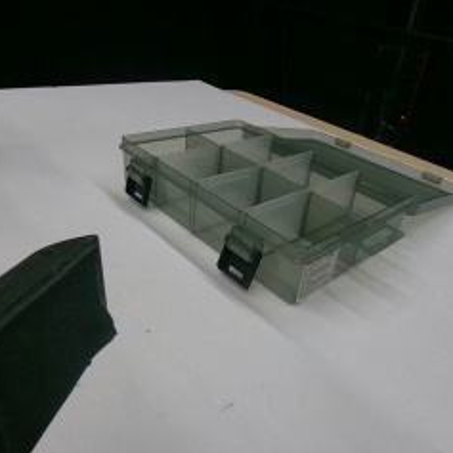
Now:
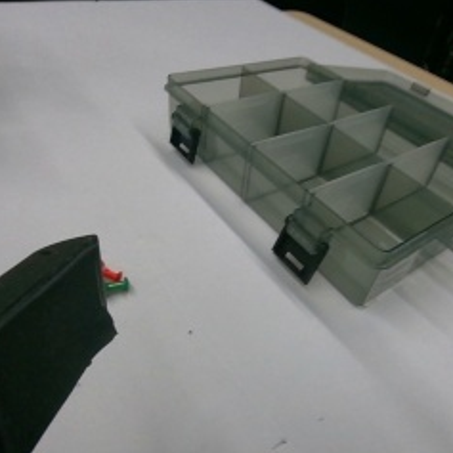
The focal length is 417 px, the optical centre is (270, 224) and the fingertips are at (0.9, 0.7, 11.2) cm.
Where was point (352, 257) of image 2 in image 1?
[281, 259]
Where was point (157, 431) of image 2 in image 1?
[119, 404]
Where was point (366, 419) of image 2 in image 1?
[300, 384]
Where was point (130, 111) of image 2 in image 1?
[90, 172]
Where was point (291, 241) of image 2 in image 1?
[231, 255]
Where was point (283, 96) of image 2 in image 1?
[221, 148]
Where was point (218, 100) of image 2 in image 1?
[167, 152]
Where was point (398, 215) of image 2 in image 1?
[323, 233]
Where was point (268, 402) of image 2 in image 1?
[217, 377]
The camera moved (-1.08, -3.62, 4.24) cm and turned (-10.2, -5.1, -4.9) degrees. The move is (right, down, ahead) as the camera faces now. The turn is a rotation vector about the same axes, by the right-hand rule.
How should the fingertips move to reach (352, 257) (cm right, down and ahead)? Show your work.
Match in image 1: (281, 259)
Lens distortion: small
Corrected for the turn = (281, 259) rotated by (10.2, 5.1, 4.9) degrees = (319, 187)
Parallax in y = 187 − 257 = -70 px
Pixels from centre = 187 − 224 = -37 px
Depth = (focal length × move down − pixels from centre × move ahead) ÷ parallax = (417 × (-3.62) − (-37) × 4.24) ÷ (-70) = (-1509.54 − (-156.88)) ÷ (-70) = -1352.66 ÷ (-70) = 19.3 cm
Right of the camera = (x − centre x) × depth ÷ focal length = (352 − 270) × 19.3 ÷ 417 = 3.8 cm
Down from the camera = (y − centre y) × depth ÷ focal length = (257 − 224) × 19.3 ÷ 417 = 1.5 cm
From the fingertips = (right, down, depth) − fingertips = (3.8, 1.5, 19.3) − (0.9, 0.7, 11.2) = (2.9, 0.8, 8.1) cm
Is that point where the fingertips would close? no
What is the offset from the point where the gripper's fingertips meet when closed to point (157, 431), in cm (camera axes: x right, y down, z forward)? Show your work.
Match in image 1: (119, 404)
Lens distortion: small
Corrected for the turn = (119, 404) rotated by (10.2, 5.1, 4.9) degrees = (156, 307)
Parallax in y = 307 − 431 = -124 px
Pixels from centre = 307 − 224 = 83 px
Depth = (focal length × move down − pixels from centre × move ahead) ÷ parallax = (417 × (-3.62) − 83 × 4.24) ÷ (-124) = (-1509.54 − 351.92) ÷ (-124) = -1861.46 ÷ (-124) = 15.0 cm
Right of the camera = (x − centre x) × depth ÷ focal length = (157 − 270) × 15.0 ÷ 417 = -4.1 cm
Down from the camera = (y − centre y) × depth ÷ focal length = (431 − 224) × 15.0 ÷ 417 = 7.4 cm
From the fingertips = (right, down, depth) − fingertips = (-4.1, 7.4, 15.0) − (0.9, 0.7, 11.2) = (-5.0, 6.7, 3.8) cm
Is that point where the fingertips would close? no
